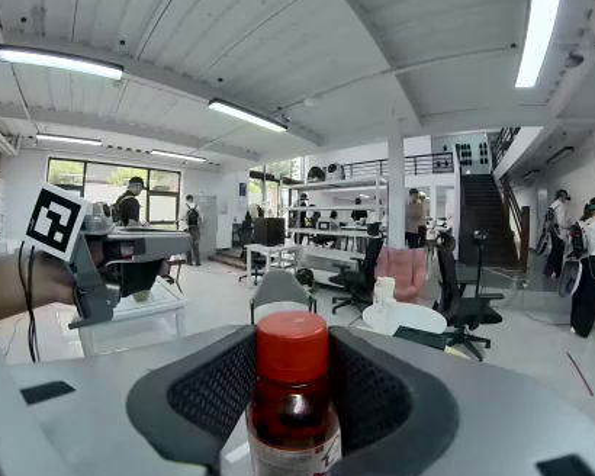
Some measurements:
camera depth of pixel (459, 125) ... 2.55 m
pixel (203, 199) depth (from camera) ... 5.47 m
real distance pixel (182, 189) to pixel (383, 314) ... 5.49 m
